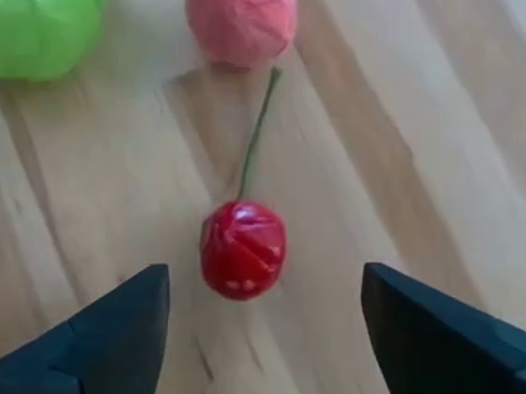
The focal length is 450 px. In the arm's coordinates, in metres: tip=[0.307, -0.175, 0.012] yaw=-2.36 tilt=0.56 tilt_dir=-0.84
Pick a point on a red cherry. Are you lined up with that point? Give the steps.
Red cherry: pixel (243, 249)
Spot straight below the gripper: (268, 283)
Error right in the image ≈ -0.006 m
Error up in the image ≈ 0.009 m
Image right, in the arm's axes = (cos(yaw), sin(yaw)) = (cos(-2.36), sin(-2.36)) = (-0.710, -0.704)
Image up, in the arm's axes = (-sin(yaw), cos(yaw)) = (0.704, -0.710)
Move = error right × image right + error up × image up = -0.006 × (-0.710, -0.704) + 0.009 × (0.704, -0.710) = (0.011, -0.002) m
Goal = tip + move = (0.307, -0.175) + (0.011, -0.002) = (0.318, -0.177) m
Distance to move = √(0.011² + (-0.002)²) = 0.011 m
Lined up (within 0.02 m)? 0.011 < 0.02, so yes
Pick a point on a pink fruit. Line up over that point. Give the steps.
Pink fruit: pixel (242, 9)
Spot straight below the gripper: (268, 283)
Error right in the image ≈ -0.008 m
Error up in the image ≈ 0.071 m
Image right, in the arm's axes = (cos(yaw), sin(yaw)) = (cos(-2.36), sin(-2.36)) = (-0.710, -0.704)
Image up, in the arm's axes = (-sin(yaw), cos(yaw)) = (0.704, -0.710)
Move = error right × image right + error up × image up = -0.008 × (-0.710, -0.704) + 0.071 × (0.704, -0.710) = (0.056, -0.045) m
Goal = tip + move = (0.307, -0.175) + (0.056, -0.045) = (0.363, -0.220) m
Distance to move = √(0.056² + (-0.045)²) = 0.072 m
Lined up before moving (within 0.02 m)? 0.072 ≥ 0.02, so no
